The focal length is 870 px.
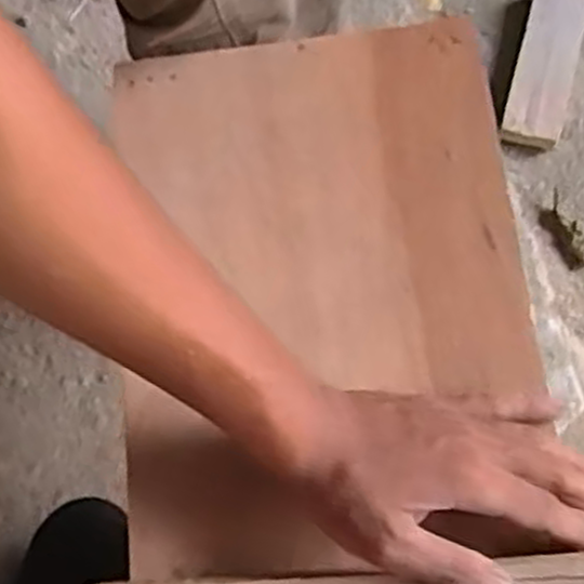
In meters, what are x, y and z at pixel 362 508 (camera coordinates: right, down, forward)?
(0.031, 0.094, 0.373)

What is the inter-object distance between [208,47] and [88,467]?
0.33 m

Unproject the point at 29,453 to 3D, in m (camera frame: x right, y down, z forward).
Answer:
(-0.204, 0.126, 0.677)

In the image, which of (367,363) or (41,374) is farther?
(41,374)

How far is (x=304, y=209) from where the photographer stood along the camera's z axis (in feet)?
1.59

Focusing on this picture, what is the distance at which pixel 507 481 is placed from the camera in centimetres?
39.1

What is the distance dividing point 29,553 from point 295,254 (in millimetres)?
292

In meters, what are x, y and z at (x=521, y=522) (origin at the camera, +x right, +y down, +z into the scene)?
(0.105, 0.105, 0.392)

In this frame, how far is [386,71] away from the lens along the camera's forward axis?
0.52 m

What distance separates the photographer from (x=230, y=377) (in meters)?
0.35

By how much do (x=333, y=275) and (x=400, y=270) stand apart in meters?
0.04

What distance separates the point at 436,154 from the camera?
1.638ft

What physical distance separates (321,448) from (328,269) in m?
0.12

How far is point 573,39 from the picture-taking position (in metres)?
0.76

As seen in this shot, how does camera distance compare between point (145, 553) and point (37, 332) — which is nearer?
point (145, 553)

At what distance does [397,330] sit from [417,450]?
91 mm

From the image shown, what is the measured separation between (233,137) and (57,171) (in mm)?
225

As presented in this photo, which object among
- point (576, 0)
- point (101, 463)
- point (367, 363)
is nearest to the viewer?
point (367, 363)

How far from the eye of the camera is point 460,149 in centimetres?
50.0

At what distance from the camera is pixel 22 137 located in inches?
11.12

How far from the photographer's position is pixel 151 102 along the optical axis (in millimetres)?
532

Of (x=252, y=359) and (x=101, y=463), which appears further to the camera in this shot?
(x=101, y=463)

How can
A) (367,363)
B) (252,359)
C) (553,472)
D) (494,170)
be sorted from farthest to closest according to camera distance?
(494,170) > (367,363) > (553,472) > (252,359)
